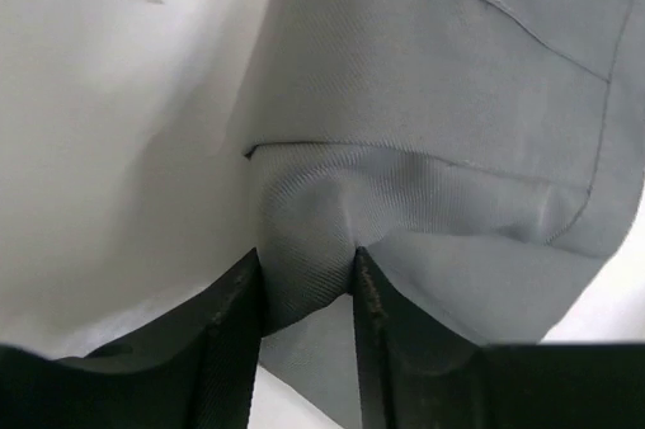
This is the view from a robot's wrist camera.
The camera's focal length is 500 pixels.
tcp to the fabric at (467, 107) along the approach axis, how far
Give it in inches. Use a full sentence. Along the gripper's pointing direction, the fabric lies ahead of the fingertips by 1.6 inches.
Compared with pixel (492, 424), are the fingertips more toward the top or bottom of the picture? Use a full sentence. The fingertips are nearer the top of the picture than pixel (492, 424).
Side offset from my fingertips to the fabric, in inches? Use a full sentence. The lateral move that lines the hand up with the fabric is 2.0 inches right.
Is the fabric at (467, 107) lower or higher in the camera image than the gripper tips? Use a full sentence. In the camera image, the fabric at (467, 107) appears higher than the gripper tips.
